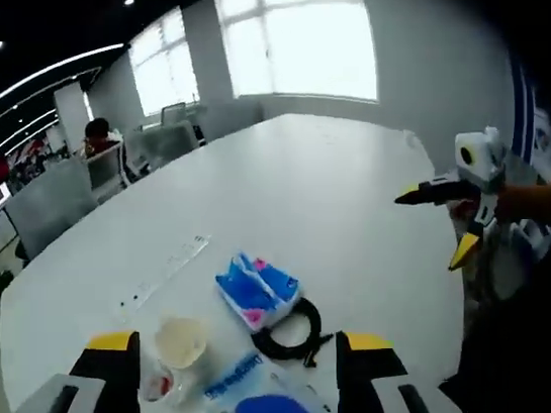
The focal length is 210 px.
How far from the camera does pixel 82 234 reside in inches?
21.16

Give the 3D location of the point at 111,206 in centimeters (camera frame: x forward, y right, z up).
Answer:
(68.1, -65.1, 2.1)

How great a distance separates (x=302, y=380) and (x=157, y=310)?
0.28 metres

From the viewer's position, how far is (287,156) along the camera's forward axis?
88.1 cm

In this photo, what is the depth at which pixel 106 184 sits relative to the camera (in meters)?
1.57

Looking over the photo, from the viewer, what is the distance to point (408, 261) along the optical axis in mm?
375

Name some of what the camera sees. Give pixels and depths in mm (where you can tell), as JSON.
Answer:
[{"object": "small bottle", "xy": [158, 386], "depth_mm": 133}, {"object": "long clear ruler", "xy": [164, 275]}, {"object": "coiled black cable", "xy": [292, 331]}, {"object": "white table", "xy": [338, 189], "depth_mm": 624}, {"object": "paper cup", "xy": [180, 342], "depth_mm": 198}, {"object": "blue tissue pack", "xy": [257, 288], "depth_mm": 317}]

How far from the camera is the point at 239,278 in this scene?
0.34 metres

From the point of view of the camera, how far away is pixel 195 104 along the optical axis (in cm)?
303.9

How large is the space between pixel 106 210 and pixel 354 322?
2.933ft

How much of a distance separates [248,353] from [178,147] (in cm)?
169.4

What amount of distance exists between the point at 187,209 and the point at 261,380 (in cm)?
50.4

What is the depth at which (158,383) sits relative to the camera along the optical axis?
0.442 feet

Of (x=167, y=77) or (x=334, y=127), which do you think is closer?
(x=334, y=127)

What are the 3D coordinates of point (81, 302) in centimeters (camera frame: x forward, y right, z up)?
(30.5, -44.6, -21.0)

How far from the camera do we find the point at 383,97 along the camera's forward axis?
177.3cm

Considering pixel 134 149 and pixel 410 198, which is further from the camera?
pixel 134 149

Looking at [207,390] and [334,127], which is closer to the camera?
[207,390]
